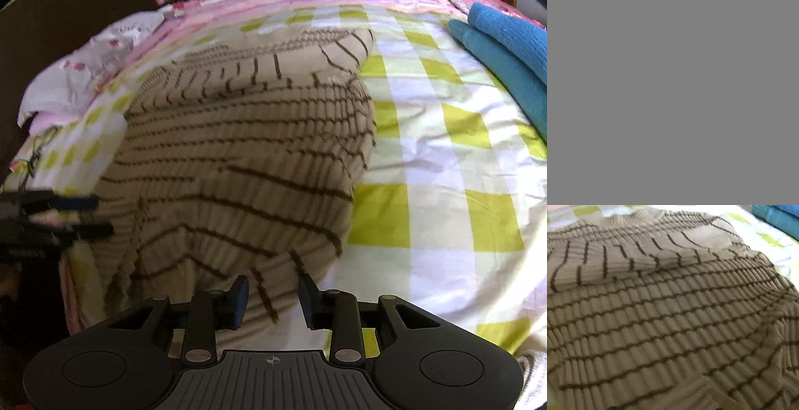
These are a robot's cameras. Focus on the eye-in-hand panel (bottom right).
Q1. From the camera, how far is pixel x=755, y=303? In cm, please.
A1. 29.5 cm.

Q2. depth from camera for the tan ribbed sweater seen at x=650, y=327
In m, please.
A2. 0.234 m.

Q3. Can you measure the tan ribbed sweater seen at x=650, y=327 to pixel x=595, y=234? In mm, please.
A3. 220 mm.

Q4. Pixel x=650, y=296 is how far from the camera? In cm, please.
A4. 26.9 cm.

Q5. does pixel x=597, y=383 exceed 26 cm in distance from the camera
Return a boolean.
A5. False

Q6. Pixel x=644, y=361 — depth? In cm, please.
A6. 20.1 cm.

